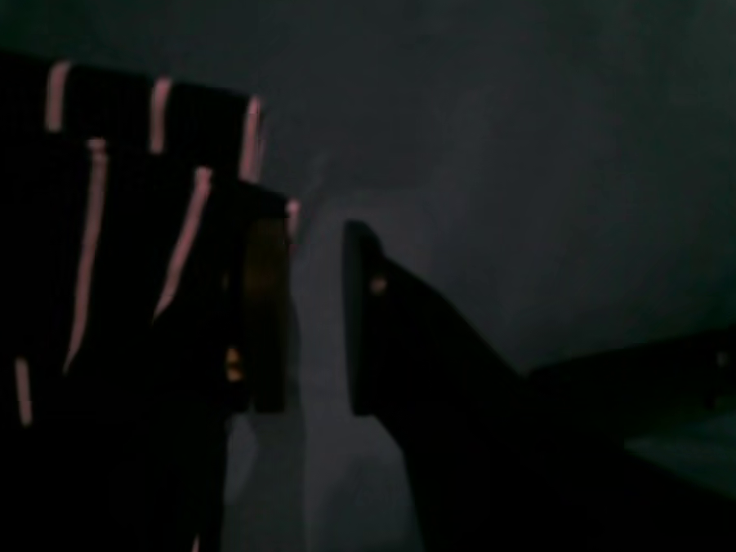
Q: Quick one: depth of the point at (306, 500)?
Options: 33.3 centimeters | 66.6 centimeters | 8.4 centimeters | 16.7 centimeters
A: 16.7 centimeters
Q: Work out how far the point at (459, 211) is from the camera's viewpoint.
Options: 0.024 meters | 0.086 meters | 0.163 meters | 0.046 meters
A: 0.163 meters
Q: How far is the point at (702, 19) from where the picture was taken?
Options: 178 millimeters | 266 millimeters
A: 178 millimeters
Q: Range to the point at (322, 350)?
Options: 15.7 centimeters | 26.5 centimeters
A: 15.7 centimeters
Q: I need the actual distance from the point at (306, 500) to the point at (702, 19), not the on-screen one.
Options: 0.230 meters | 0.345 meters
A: 0.230 meters
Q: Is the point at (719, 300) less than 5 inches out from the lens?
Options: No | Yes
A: No
